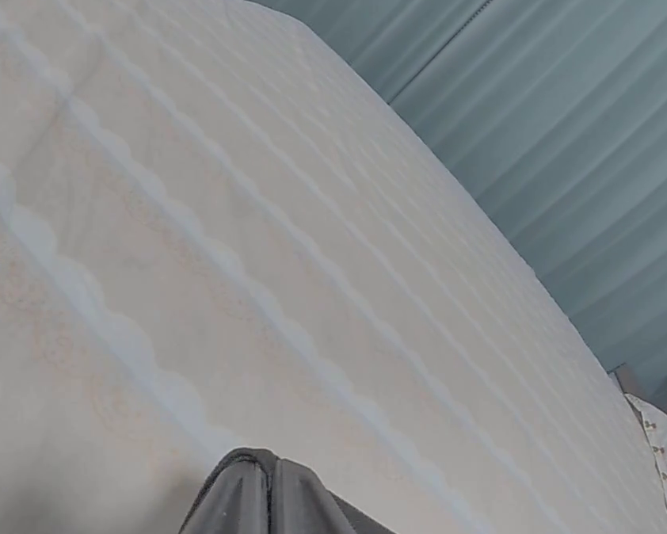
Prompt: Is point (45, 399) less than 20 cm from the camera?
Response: yes

